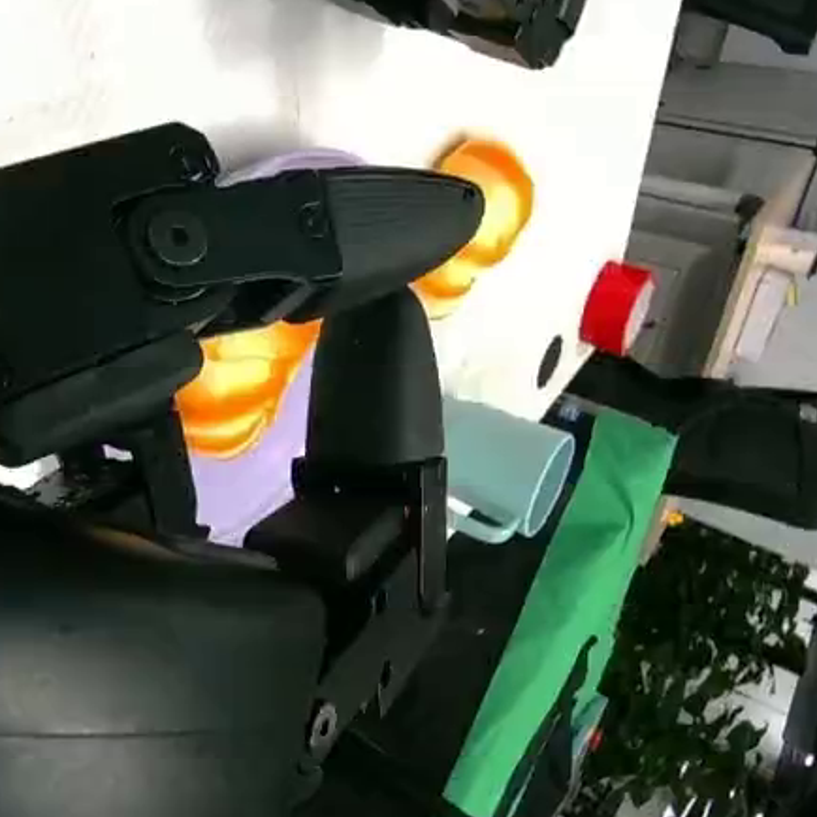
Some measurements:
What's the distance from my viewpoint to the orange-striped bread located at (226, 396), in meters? 0.272 meters
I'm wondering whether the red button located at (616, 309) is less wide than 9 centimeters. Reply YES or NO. YES
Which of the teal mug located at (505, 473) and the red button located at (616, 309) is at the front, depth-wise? the teal mug
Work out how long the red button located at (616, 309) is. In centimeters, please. 9.3 centimeters
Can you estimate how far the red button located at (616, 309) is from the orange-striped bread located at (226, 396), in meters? 0.598 meters
